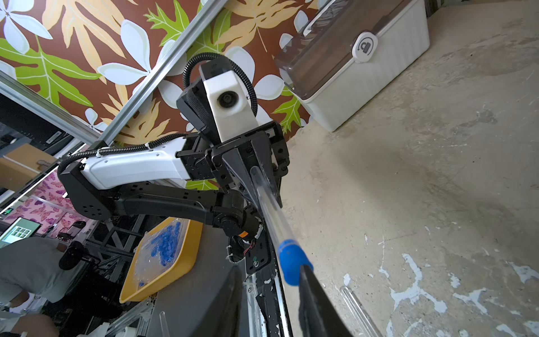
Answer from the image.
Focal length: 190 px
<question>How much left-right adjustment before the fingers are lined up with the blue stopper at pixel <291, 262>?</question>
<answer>1.2cm to the right</answer>
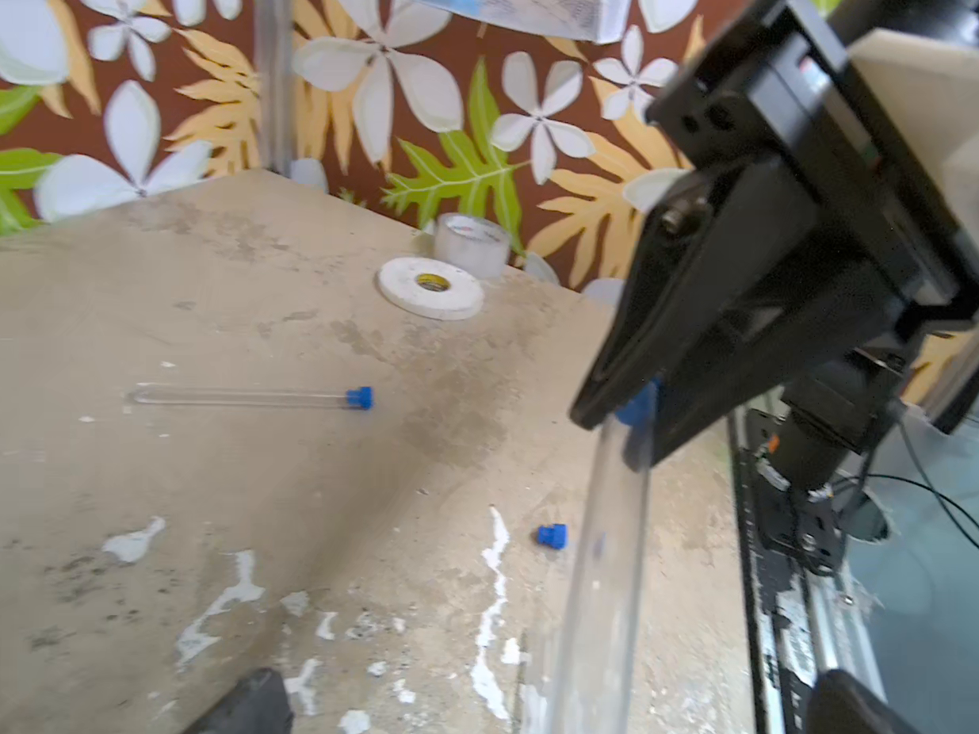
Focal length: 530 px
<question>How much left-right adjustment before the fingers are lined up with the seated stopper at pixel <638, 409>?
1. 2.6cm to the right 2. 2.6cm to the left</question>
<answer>1</answer>
